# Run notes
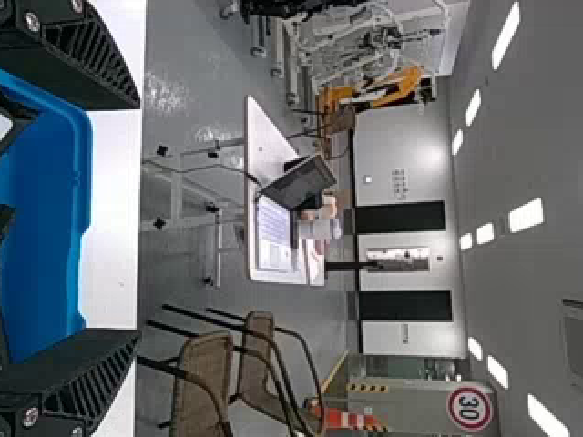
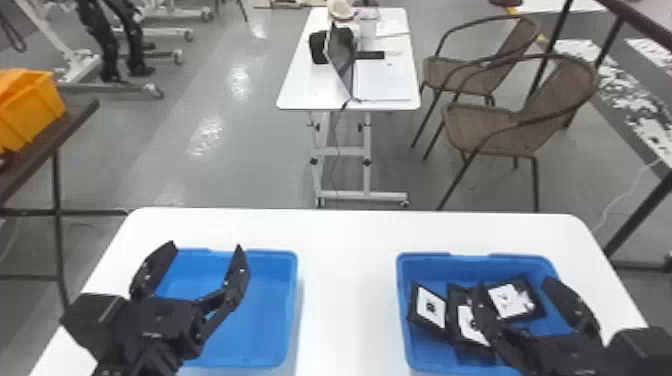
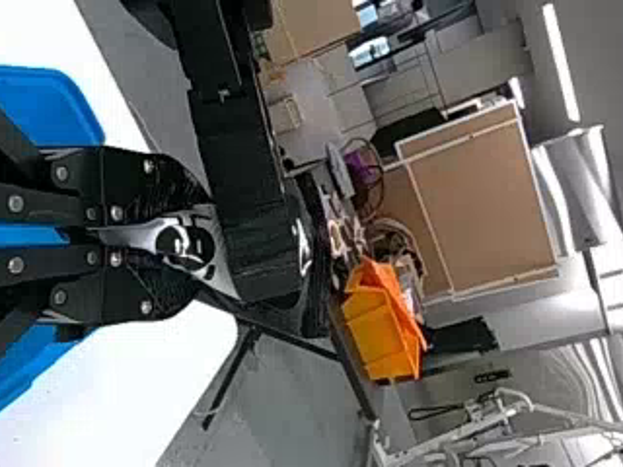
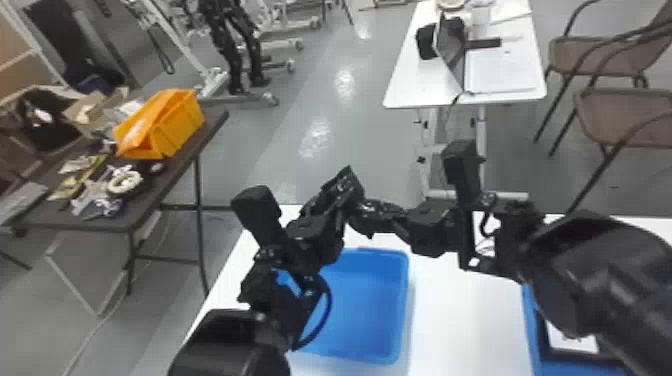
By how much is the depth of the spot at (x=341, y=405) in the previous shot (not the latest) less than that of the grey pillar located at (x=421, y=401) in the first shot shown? 4.38 meters
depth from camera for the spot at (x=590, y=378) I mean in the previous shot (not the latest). 4.10 meters
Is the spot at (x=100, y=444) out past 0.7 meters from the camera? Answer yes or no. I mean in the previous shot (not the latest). no
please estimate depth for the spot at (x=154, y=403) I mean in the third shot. 0.49 meters
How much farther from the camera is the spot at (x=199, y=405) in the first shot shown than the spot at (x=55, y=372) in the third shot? 1.03 meters
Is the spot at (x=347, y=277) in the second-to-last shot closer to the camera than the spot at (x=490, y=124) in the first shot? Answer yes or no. yes
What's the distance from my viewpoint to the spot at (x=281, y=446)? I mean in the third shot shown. 2.00 meters
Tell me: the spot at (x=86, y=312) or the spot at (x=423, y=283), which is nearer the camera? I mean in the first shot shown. the spot at (x=86, y=312)
